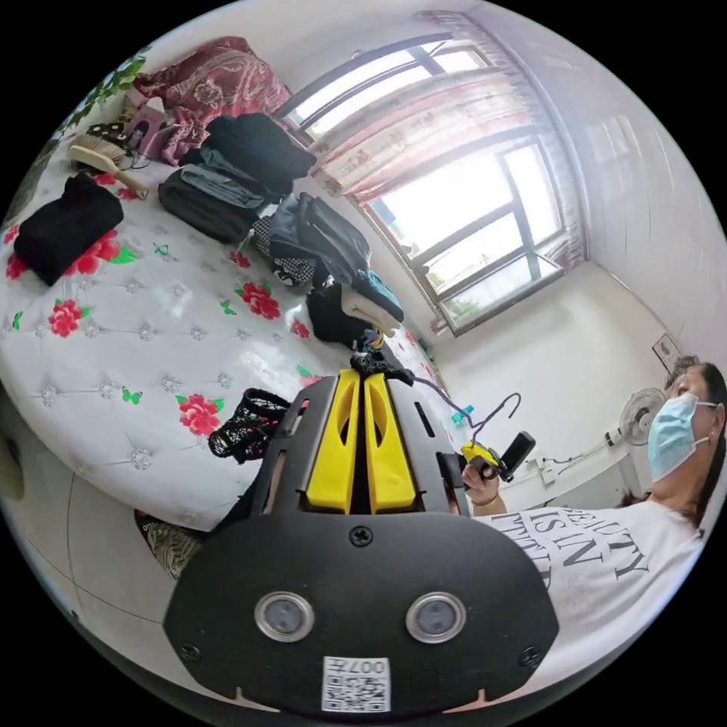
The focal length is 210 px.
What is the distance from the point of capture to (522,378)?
74.52 inches

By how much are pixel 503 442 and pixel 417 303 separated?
1.772 meters

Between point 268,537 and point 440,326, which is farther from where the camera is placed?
point 440,326

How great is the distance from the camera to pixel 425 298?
2384 millimetres

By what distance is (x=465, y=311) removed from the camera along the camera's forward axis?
2512mm

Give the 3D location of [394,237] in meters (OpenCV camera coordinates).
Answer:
(0.328, -1.375, 2.106)

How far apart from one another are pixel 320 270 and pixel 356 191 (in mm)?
1351

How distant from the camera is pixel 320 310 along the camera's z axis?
0.870 m

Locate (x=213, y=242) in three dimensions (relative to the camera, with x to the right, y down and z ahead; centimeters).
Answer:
(-51.6, -41.9, 56.3)

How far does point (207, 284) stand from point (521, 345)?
272.1cm

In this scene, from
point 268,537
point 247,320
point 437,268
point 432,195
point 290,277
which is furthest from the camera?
point 437,268

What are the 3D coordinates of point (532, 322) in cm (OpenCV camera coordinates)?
(199.2, -50.3, 204.9)

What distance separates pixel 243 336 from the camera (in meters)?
0.526

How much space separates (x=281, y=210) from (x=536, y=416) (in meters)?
2.445

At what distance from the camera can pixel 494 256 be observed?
226.1 centimetres

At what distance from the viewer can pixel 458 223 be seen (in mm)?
2014

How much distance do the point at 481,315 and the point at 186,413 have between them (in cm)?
251.6

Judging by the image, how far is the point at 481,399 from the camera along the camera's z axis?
212.8 cm

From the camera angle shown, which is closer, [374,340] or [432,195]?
[374,340]

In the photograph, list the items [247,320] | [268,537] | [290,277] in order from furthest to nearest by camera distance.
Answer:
[290,277], [247,320], [268,537]

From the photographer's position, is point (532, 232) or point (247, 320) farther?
point (532, 232)

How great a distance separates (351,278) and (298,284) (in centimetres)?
23.7

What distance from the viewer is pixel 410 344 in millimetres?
2253
